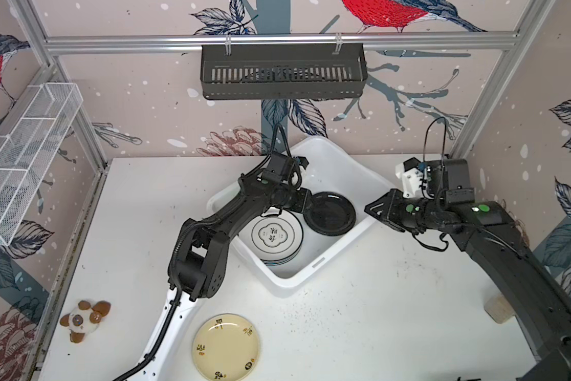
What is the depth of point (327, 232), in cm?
103.5
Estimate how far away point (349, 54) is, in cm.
94.8
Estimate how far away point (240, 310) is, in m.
0.915
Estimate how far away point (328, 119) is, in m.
1.172
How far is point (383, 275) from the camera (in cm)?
96.9
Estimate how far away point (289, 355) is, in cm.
84.7
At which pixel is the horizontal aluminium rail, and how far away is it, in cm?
(278, 43), 92.3 cm
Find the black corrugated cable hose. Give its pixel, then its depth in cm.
(143, 360), 66.5 cm
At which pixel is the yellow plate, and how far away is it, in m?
(226, 348), 0.851 m
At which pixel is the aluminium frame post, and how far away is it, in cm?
(56, 77), 98.3 cm
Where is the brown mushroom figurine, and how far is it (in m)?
(82, 318), 0.863 m
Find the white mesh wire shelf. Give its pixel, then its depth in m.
(18, 155), 0.817 m
